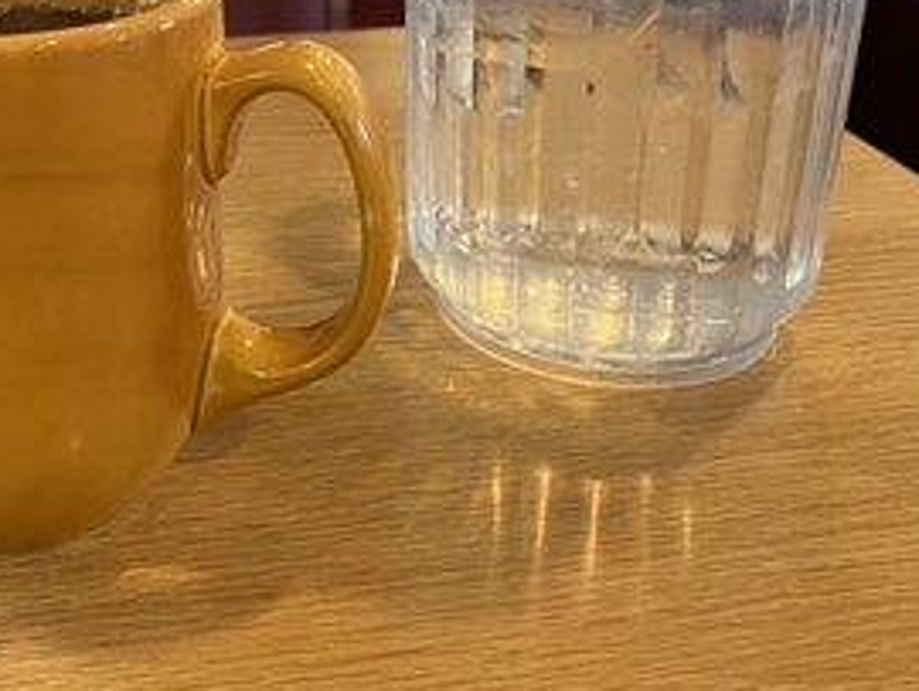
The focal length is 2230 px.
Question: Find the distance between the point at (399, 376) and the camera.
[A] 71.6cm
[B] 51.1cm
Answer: [B]

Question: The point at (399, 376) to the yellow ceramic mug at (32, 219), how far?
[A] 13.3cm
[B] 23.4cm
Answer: [A]

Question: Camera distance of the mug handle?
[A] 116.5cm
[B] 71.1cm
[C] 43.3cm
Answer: [C]

